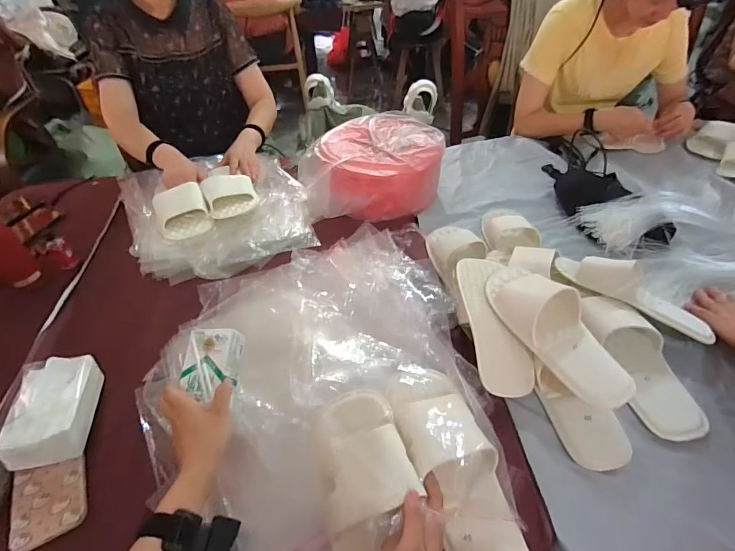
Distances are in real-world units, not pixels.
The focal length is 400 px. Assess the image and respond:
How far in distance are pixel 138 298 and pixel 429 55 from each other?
6.745ft

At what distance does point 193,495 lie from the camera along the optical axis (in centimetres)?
42.0

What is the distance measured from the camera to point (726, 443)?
51.8cm

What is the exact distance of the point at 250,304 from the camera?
0.650 meters

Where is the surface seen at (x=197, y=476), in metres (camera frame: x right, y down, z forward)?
(-0.185, 0.219, 0.431)

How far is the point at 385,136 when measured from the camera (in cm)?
89.0

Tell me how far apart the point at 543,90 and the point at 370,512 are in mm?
1061

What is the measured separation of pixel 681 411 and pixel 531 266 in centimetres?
28.3

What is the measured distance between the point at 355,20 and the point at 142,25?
1695 mm

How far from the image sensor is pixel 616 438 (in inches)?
20.55

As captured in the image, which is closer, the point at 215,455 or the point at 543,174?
the point at 215,455

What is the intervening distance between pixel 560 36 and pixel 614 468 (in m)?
0.985

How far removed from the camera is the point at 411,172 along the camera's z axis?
2.693ft

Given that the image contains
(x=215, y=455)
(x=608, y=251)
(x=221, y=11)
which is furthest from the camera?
(x=221, y=11)

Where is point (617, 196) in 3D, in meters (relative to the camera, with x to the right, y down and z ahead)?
(0.496, -0.157, 0.788)

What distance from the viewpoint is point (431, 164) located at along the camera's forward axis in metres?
0.841

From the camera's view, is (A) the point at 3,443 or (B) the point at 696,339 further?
(B) the point at 696,339

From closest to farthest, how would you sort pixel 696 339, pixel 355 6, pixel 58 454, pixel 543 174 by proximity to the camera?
pixel 58 454, pixel 696 339, pixel 543 174, pixel 355 6

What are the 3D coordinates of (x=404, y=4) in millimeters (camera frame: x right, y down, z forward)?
(186, -1374, 2012)

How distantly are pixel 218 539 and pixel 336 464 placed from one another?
14.5cm

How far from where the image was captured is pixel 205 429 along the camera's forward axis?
469 mm

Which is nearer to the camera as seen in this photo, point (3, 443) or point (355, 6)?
point (3, 443)

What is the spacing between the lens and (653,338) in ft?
1.942
